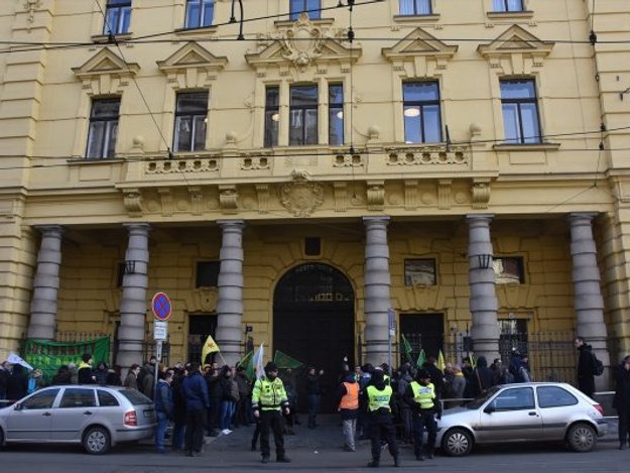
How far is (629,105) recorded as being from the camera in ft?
59.2

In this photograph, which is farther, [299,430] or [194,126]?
[194,126]

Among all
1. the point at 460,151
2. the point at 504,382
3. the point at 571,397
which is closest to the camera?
the point at 571,397

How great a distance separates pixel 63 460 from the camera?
11.7 metres

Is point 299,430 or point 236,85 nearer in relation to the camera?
point 299,430

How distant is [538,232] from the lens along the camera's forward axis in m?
19.9

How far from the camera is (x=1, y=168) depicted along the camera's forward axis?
65.0ft

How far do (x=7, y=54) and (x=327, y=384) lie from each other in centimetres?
1647

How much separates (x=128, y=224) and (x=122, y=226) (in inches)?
17.2

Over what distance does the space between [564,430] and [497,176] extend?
7.96m

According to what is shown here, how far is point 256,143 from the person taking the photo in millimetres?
19047

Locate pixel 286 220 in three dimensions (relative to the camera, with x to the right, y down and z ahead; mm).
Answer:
(-890, -509, 18344)

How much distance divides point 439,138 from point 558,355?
313 inches

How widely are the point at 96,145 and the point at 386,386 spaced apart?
14117 millimetres

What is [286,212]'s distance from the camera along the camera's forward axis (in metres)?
18.2

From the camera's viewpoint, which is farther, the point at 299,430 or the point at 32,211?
the point at 32,211

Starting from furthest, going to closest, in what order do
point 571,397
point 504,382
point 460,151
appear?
point 460,151, point 504,382, point 571,397

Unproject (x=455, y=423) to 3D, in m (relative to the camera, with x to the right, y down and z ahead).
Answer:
(2.93, 3.90, 12.16)

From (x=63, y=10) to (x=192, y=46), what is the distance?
5727 mm

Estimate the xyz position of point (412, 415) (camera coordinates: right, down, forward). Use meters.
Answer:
(2.05, 3.75, 12.22)

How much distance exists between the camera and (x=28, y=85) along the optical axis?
20.5 meters

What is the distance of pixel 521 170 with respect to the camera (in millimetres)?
17922

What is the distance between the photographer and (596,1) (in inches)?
746
